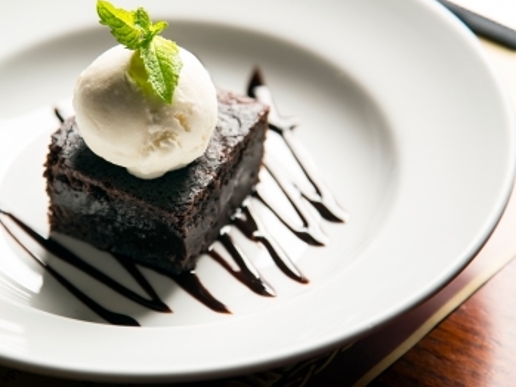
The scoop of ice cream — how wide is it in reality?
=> approx. 5 centimetres
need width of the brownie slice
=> approx. 7 centimetres
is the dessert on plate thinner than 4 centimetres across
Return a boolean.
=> false
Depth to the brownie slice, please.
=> approx. 47 centimetres
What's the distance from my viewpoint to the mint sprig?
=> approx. 46 centimetres
